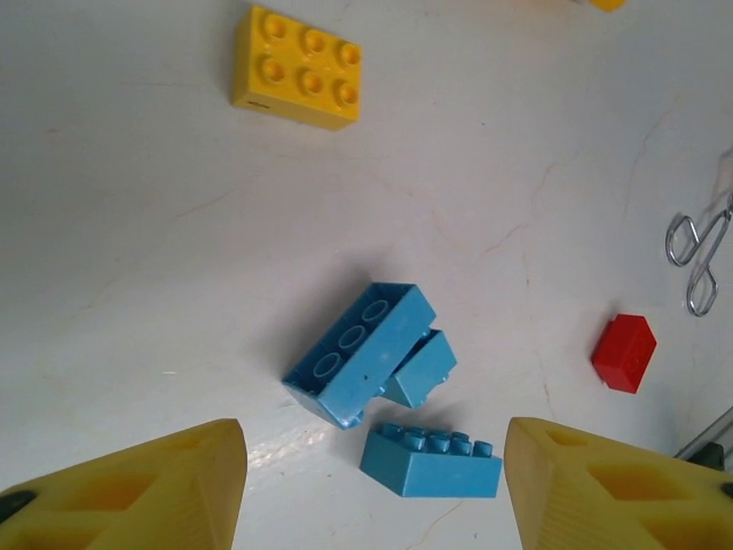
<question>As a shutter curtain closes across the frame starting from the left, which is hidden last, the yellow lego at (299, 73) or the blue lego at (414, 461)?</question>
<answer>the blue lego</answer>
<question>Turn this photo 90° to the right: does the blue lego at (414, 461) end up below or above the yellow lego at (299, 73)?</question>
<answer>below</answer>
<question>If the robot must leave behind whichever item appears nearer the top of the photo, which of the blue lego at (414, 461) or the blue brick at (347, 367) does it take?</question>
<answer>the blue lego</answer>
